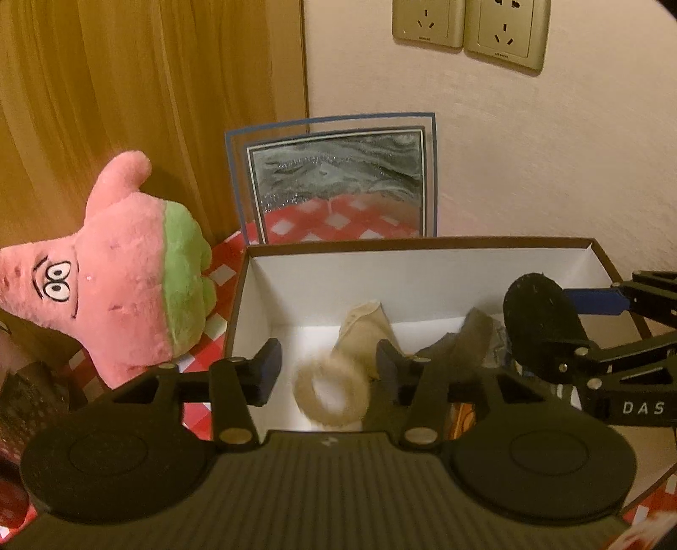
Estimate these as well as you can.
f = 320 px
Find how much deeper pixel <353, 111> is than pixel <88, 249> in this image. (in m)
The gap is 0.187 meters.

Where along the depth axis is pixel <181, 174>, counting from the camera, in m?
Somewhere near 0.324 meters.

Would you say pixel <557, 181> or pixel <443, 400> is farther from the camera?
It's pixel <557, 181>.

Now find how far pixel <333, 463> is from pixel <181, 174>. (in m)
It comes to 0.353 meters.

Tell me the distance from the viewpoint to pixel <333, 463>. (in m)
Roughly 0.053 meters.

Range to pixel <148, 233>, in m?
I'd say 0.227 meters.

